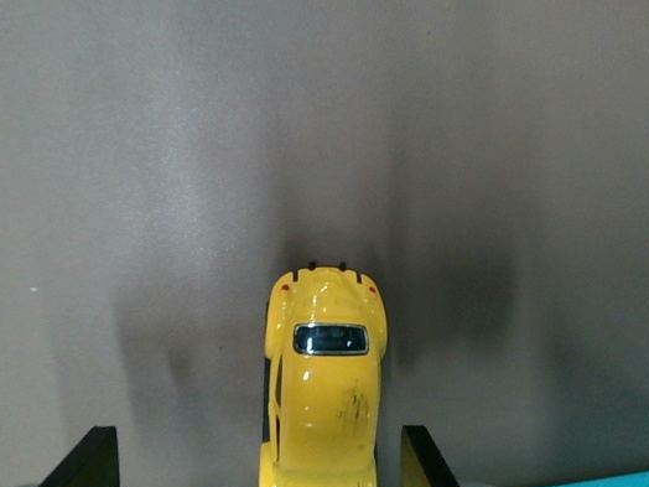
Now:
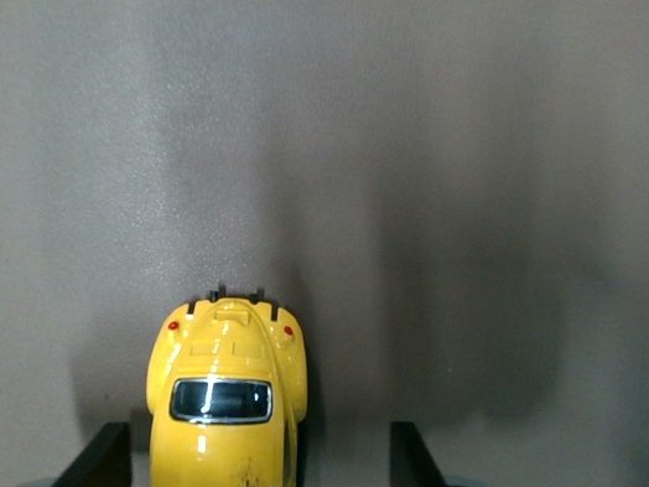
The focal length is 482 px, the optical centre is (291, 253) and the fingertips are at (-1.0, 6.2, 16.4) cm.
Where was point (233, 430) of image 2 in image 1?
[342, 359]
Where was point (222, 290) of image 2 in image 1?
[316, 262]
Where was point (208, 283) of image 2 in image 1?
[304, 256]
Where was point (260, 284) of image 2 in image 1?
[343, 258]
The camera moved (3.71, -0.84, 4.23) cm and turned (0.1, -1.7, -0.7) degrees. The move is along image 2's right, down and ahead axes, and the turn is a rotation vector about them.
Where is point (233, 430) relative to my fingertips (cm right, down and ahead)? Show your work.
Match in image 1: (342, 359)
Lens distortion: small
Corrected for the turn = (342, 359) rotated by (-0.1, 1.7, 0.7) degrees = (355, 361)
Shift in x = 355 - 233 = 122 px
Pixels from centre = 355 - 291 = 64 px
Depth = (focal length × move right - pixels from centre × move ahead) / shift = (482 × 3.71 - 64 × 4.23) / 122 = (1788.22 - 270.72) / 122 = 1517.5 / 122 = 12.4 cm
Right of the camera = (x - centre x) × depth / focal length = (233 - 291) × 12.4 / 482 = -1.5 cm
Down from the camera = (y - centre y) × depth / focal length = (430 - 253) × 12.4 / 482 = 4.6 cm
From the fingertips = (right, down, depth) - fingertips = (-1.5, 4.6, 12.4) - (-1.0, 6.2, 16.4) = (-0.5, -1.6, -4.0) cm
Would closing now pinch that exact spot? no
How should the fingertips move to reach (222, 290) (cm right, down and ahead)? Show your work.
Match in image 1: (316, 262)
Lens distortion: small
Corrected for the turn = (316, 262) rotated by (-0.1, 1.7, 0.7) degrees = (330, 263)
Shift in x = 330 - 222 = 108 px
Pixels from centre = 330 - 291 = 39 px
Depth = (focal length × move right - pixels from centre × move ahead) / shift = (482 × 3.71 - 39 × 4.23) / 108 = (1788.22 - 164.97) / 108 = 1623.25 / 108 = 15.0 cm
Right of the camera = (x - centre x) × depth / focal length = (222 - 291) × 15.0 / 482 = -2.1 cm
Down from the camera = (y - centre y) × depth / focal length = (290 - 253) × 15.0 / 482 = 1.2 cm
From the fingertips = (right, down, depth) - fingertips = (-2.1, 1.2, 15.0) - (-1.0, 6.2, 16.4) = (-1.1, -5.0, -1.4) cm
Would closing now pinch that exact spot? no
